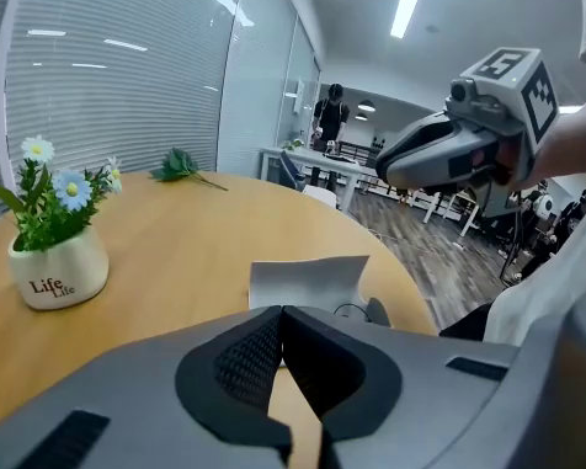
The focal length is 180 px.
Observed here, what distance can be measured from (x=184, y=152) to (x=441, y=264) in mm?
2692

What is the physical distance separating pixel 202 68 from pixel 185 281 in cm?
117.3

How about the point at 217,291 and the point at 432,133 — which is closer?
the point at 432,133

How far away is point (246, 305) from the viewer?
0.216m

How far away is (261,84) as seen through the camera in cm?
137.0

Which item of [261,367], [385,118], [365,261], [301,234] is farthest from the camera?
[385,118]

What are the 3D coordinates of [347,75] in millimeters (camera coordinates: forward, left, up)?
(3118, -1240, 3355)

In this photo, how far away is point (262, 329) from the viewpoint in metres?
0.085

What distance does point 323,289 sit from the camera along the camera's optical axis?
0.250m

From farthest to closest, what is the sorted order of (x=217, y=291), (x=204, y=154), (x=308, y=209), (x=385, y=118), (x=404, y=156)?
1. (x=385, y=118)
2. (x=204, y=154)
3. (x=308, y=209)
4. (x=217, y=291)
5. (x=404, y=156)

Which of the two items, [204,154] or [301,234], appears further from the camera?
[204,154]

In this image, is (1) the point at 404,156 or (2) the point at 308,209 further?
(2) the point at 308,209

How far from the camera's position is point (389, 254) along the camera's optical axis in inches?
15.91

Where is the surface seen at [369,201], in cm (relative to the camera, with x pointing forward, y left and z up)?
(363.9, -157.9, 66.2)

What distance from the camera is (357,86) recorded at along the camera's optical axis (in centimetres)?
322.4

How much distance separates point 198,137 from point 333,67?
3.934 m

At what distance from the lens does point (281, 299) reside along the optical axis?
0.759 feet

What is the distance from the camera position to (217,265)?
0.263 m

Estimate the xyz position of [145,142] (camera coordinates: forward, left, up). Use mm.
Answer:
(625, 654, 406)

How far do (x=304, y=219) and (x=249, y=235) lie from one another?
17.0 centimetres

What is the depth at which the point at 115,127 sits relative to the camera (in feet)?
1.518

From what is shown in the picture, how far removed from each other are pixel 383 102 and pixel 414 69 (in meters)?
1.125

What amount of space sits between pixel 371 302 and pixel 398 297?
77 mm
